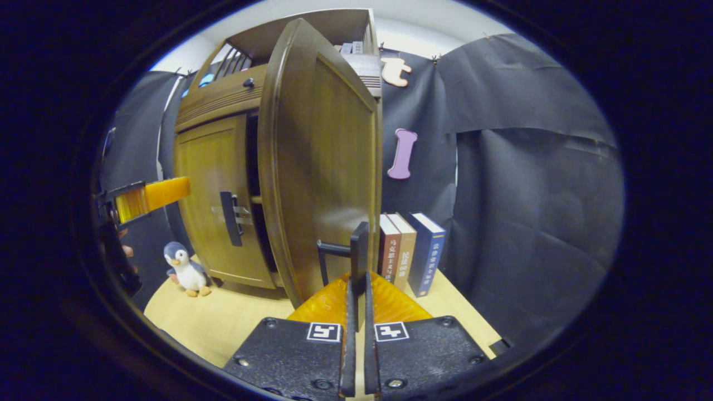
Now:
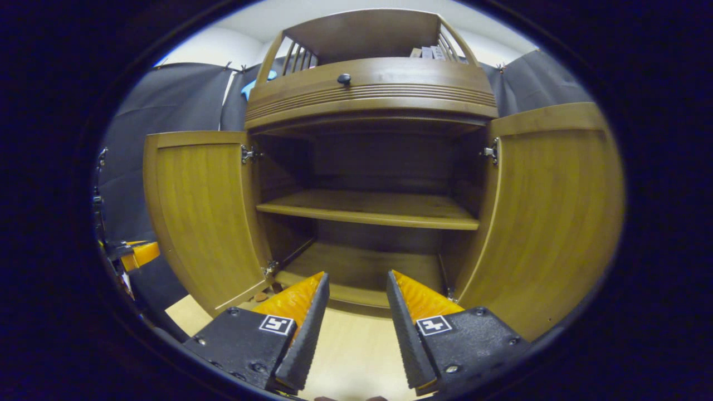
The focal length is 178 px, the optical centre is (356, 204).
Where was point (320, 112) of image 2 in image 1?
[228, 113]
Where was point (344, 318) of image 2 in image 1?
[277, 304]
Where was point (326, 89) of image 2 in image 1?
[236, 92]
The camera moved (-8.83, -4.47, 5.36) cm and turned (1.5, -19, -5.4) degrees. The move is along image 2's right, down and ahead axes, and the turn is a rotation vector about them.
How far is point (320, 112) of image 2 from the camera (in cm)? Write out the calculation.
In image 1: (228, 113)
Lens distortion: too large to triangulate
Depth ≈ 28.5 cm
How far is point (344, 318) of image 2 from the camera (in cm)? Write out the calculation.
In image 1: (277, 304)
Lens distortion: too large to triangulate
Depth ≈ 43.9 cm
